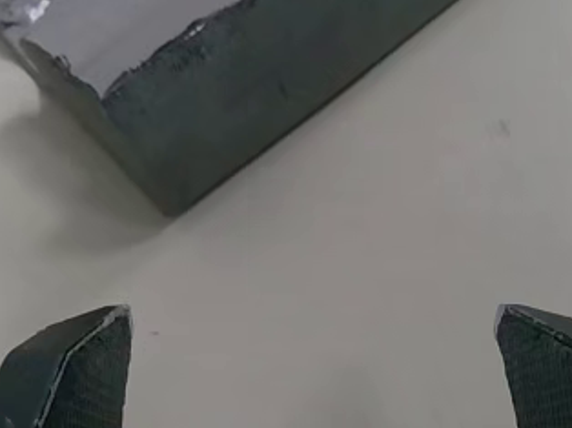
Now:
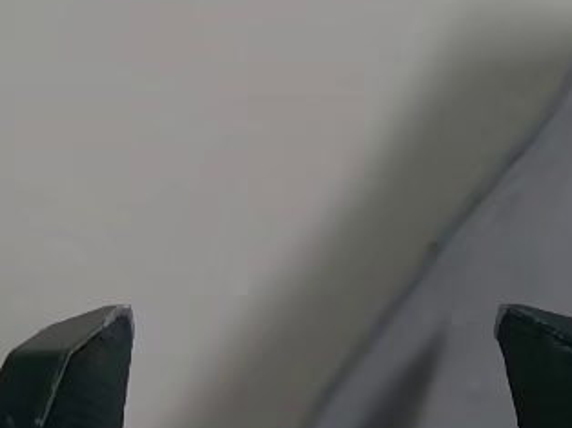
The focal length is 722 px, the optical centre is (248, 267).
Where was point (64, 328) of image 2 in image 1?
on the gripper
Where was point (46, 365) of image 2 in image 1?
on the gripper
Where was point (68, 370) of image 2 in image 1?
on the gripper
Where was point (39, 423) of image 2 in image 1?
on the gripper
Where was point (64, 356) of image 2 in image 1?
on the gripper
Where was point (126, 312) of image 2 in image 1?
on the gripper
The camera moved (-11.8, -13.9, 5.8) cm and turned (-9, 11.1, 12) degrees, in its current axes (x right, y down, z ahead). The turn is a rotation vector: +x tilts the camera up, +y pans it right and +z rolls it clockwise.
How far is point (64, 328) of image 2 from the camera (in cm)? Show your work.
In image 1: it moves with the camera, so can't triangulate
Depth by eye ≈ 9.0 cm
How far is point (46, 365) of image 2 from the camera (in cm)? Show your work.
In image 1: it moves with the camera, so can't triangulate
Depth by eye ≈ 7.5 cm
